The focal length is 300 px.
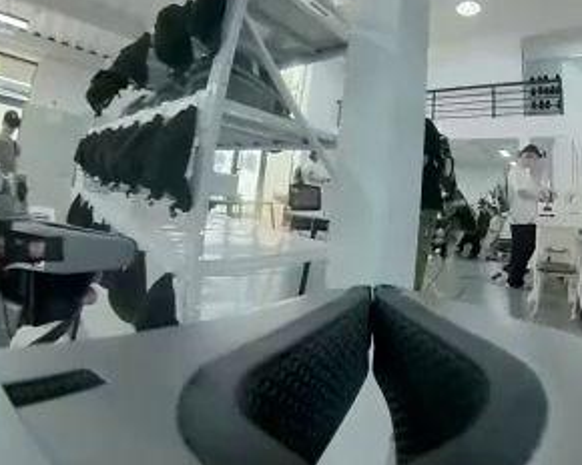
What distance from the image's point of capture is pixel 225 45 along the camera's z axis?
2.157 ft

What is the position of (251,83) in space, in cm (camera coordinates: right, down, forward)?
(-15.6, -49.9, 97.4)

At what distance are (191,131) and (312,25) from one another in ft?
2.094

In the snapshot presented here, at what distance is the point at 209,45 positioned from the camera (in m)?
0.684

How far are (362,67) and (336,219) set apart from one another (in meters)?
0.519

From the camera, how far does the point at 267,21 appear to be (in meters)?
0.960

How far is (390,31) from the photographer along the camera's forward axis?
77.7cm

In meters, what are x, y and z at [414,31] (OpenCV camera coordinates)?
(0.410, -0.693, 0.826)

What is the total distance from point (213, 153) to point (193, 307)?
0.384 meters

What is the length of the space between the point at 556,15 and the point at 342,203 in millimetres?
7509

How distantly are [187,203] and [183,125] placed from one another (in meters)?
0.185

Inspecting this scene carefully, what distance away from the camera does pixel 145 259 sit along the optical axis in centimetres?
97.9

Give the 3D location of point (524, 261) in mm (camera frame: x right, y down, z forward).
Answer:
(2670, 531, 2993)

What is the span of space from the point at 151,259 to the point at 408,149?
2.868 ft

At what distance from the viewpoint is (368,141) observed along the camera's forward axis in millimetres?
881

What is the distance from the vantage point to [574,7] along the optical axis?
3.306 m

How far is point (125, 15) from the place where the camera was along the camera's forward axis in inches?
105.56

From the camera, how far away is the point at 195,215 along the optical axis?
0.737 m
